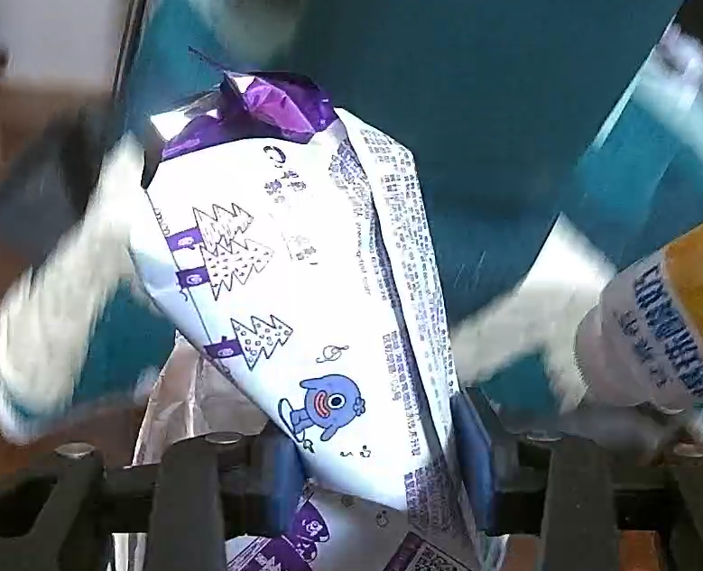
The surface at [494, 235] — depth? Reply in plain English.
Its depth is about 42.3 cm.
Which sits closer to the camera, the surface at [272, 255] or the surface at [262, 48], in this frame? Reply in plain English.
That's the surface at [272, 255].
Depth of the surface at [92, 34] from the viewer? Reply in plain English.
It's roughly 80.4 cm from the lens.
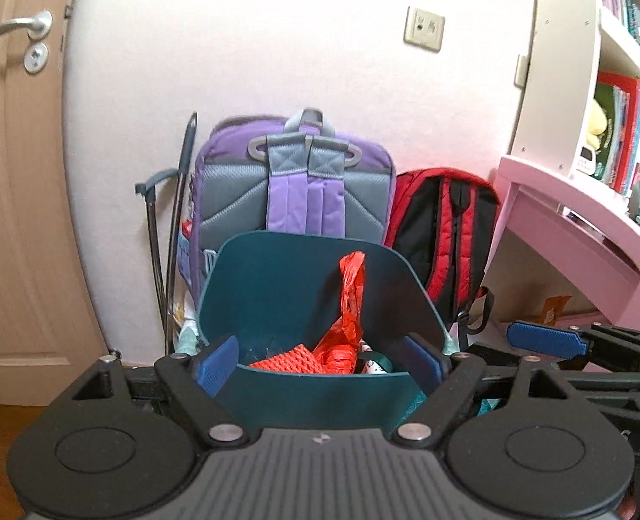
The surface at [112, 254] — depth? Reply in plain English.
Its depth is about 63.2 cm.
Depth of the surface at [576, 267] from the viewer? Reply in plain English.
It's roughly 44.4 cm from the lens.
